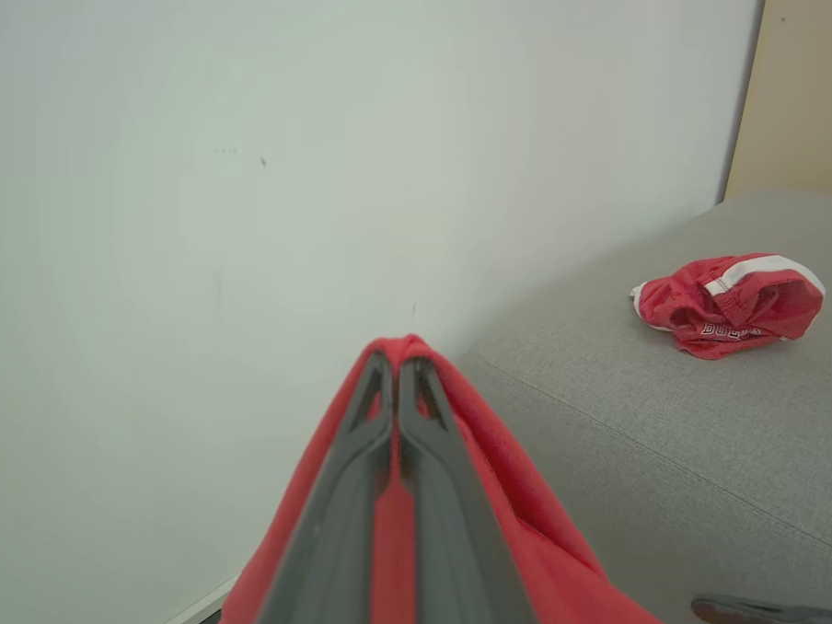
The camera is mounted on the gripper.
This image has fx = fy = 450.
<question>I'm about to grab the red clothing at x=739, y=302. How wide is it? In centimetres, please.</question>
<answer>10.7 cm</answer>
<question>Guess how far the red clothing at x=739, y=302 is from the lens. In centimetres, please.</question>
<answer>47.2 cm</answer>
